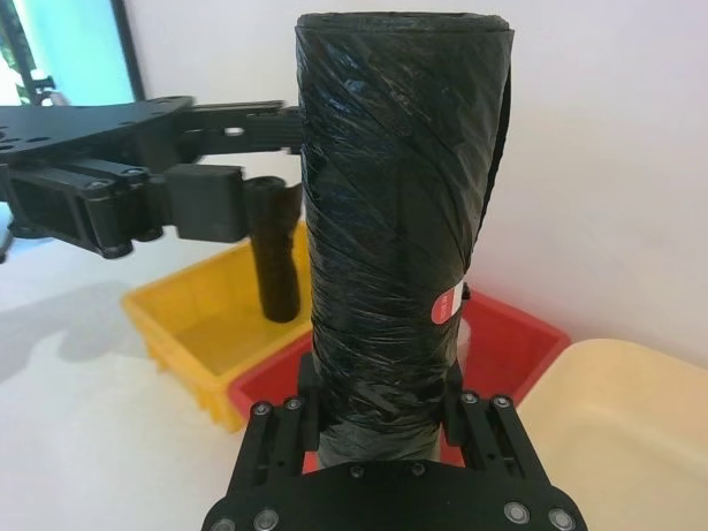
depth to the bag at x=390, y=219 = 4.3 in.
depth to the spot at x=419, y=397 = 5.7 in.
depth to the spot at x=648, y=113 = 13.0 in.
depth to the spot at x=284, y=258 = 17.6 in.
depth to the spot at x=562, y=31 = 13.8 in.
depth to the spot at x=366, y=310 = 5.0 in.
